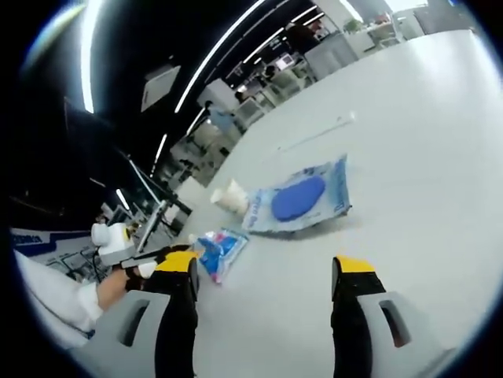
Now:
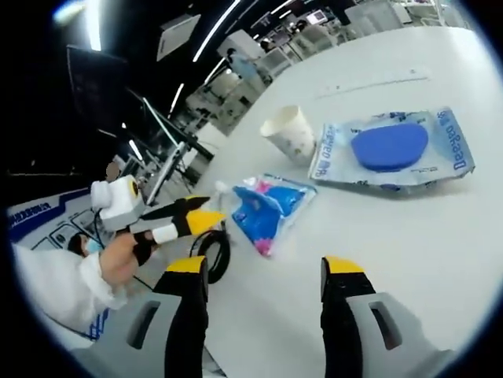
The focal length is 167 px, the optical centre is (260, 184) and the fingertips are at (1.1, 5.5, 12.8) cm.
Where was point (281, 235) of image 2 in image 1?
[225, 269]
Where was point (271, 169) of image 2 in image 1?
[226, 224]
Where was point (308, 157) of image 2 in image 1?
[243, 215]
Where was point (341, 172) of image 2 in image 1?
[263, 223]
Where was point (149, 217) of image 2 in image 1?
[139, 258]
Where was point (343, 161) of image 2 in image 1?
[266, 215]
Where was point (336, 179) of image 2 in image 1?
[258, 230]
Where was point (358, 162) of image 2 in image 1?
[273, 215]
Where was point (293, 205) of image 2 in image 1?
[231, 249]
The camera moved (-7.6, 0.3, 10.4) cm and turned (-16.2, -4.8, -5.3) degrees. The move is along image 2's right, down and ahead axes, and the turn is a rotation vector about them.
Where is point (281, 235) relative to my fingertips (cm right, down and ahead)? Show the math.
Same point in image 1: (225, 269)
Lens distortion: too large to triangulate
Estimated depth ≈ 20.6 cm
Right of the camera ≈ 2.7 cm
Down from the camera ≈ 6.5 cm
From the fingertips = (right, down, depth) − fingertips = (2.7, 6.5, 20.6) − (1.1, 5.5, 12.8) = (1.6, 1.0, 7.8) cm
Between the fingers? no
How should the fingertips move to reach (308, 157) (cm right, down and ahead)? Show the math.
Same point in image 1: (243, 215)
Lens distortion: small
With the camera's turn undone = (243, 215) rotated by (16.2, 4.8, 5.3) degrees = (257, 166)
Parallax in x = 257 − 308 = -51 px
Pixels from centre = 257 − 260 = -3 px
Depth = (focal length × move right − pixels from centre × move ahead) ÷ parallax = (167 × (-7.6) − (-3) × 10.4) ÷ (-51) = (-1269.2 − (-31.2)) ÷ (-51) = -1238 ÷ (-51) = 24.3 cm
Right of the camera ≈ 7.2 cm
Down from the camera ≈ -4.1 cm
From the fingertips = (right, down, depth) − fingertips = (7.2, -4.1, 24.3) − (1.1, 5.5, 12.8) = (6.1, -9.6, 11.5) cm
Between the fingers? no
